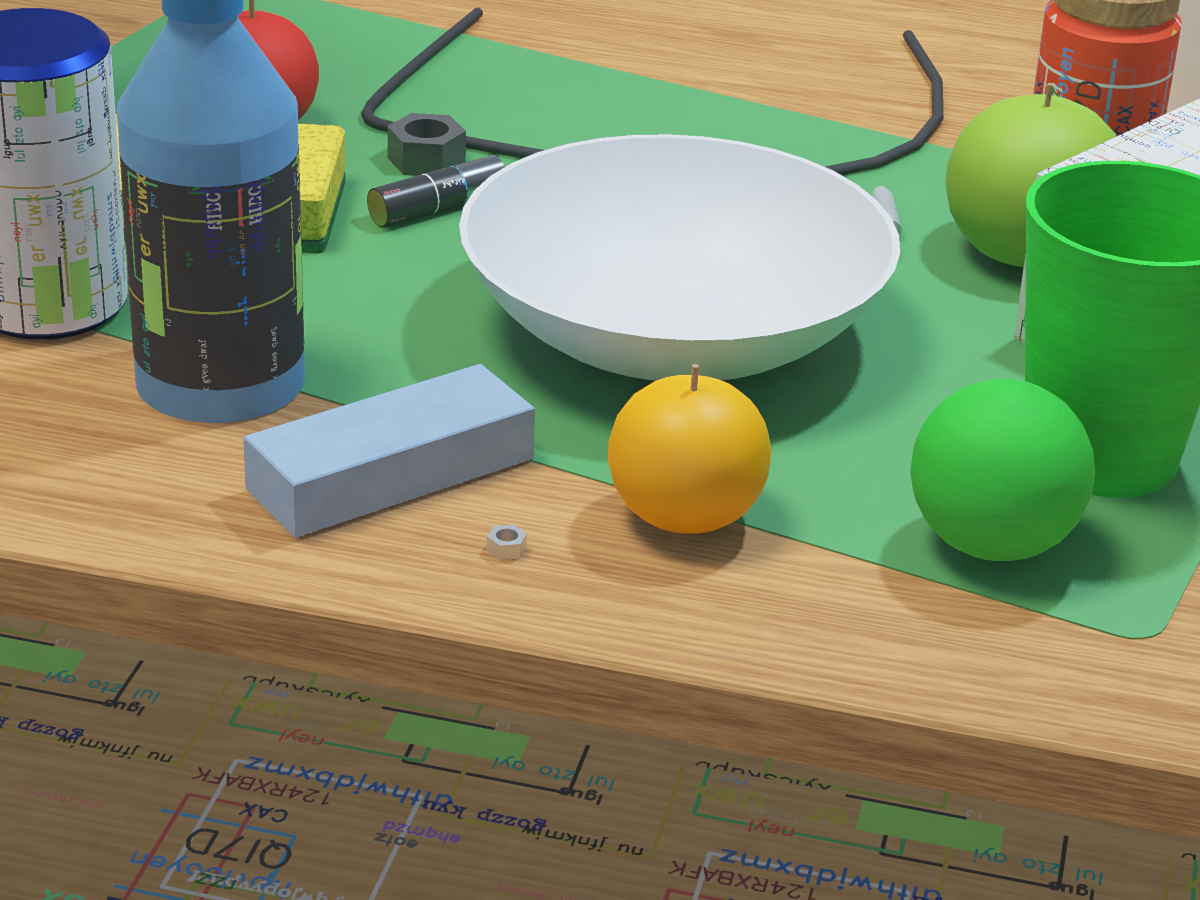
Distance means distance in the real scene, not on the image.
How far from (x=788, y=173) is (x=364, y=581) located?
0.309 m

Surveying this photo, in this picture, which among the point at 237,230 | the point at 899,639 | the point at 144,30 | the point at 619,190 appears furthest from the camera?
the point at 144,30

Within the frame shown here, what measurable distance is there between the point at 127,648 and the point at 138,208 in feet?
3.196

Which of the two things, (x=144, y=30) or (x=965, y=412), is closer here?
(x=965, y=412)

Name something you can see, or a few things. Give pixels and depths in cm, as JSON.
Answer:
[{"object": "ball", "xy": [1002, 470], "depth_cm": 90.7}, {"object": "battery", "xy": [429, 191], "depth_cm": 115.4}]

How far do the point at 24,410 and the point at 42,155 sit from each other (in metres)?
0.101

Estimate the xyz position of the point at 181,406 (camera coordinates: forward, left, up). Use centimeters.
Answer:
(100.8, 16.4, 1.7)

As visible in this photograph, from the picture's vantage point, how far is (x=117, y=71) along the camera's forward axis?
4.214 feet

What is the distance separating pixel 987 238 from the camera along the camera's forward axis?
3.669 feet

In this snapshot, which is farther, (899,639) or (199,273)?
(199,273)

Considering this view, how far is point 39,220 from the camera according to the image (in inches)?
40.36

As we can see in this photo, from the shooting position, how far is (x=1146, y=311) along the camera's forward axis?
93.3cm

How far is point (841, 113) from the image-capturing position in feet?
4.190

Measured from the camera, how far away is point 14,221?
102.5 centimetres

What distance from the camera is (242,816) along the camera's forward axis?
174.5 cm

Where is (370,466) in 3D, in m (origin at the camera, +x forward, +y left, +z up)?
(0.948, 0.085, -0.006)

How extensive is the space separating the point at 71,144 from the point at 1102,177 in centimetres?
40.4

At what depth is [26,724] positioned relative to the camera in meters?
1.819
